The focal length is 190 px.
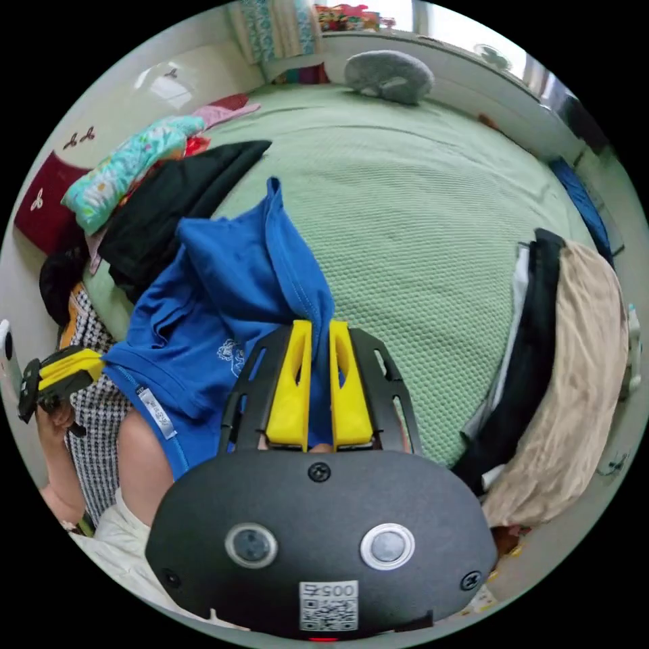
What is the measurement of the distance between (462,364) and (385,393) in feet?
0.526

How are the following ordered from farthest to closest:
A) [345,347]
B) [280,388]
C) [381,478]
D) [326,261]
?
[326,261] → [345,347] → [280,388] → [381,478]

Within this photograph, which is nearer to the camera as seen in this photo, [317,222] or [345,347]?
[345,347]

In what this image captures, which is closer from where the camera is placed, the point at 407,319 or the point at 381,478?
the point at 381,478

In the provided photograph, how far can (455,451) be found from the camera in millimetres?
150

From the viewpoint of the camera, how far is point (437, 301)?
188 mm

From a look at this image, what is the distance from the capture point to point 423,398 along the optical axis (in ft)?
0.556

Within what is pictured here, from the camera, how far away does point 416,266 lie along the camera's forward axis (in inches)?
7.93

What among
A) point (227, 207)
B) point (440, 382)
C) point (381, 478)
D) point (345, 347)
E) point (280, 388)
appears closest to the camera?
point (381, 478)

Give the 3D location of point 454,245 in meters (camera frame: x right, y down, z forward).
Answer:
(0.175, -0.110, 0.201)

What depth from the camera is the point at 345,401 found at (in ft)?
0.235

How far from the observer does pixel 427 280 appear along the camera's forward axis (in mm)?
195

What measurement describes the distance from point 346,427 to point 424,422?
0.151 metres

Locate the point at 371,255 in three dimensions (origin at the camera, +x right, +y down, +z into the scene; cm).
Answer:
(5.8, -8.7, 21.1)

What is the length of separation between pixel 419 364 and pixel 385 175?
0.965 ft

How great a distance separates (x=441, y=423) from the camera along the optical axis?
16.1 cm

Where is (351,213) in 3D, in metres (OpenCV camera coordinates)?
(0.039, -0.156, 0.229)

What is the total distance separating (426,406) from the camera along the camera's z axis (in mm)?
167

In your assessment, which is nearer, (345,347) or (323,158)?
(345,347)

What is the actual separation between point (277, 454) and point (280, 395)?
2.7 centimetres

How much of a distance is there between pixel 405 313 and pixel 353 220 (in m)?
0.139

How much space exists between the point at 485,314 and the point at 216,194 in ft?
1.427

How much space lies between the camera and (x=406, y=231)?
0.214 m
